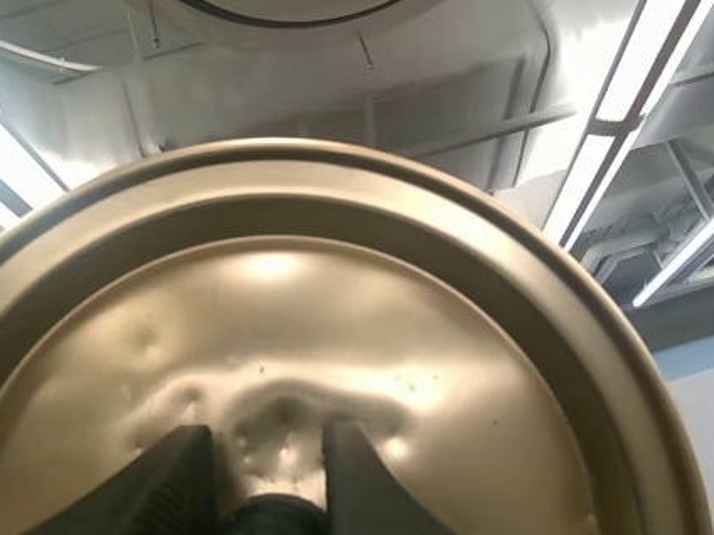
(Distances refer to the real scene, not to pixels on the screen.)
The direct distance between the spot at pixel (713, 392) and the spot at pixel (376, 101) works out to 5.3 ft.
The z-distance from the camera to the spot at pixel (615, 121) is 7.0 ft.
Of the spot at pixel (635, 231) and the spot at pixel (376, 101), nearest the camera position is the spot at pixel (376, 101).
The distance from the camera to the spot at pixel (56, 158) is 6.6 ft.
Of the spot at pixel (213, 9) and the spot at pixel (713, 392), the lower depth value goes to the spot at pixel (713, 392).
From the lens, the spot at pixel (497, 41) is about 6.7 ft away.
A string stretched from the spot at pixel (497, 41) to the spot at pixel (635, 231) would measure 9.6 ft.
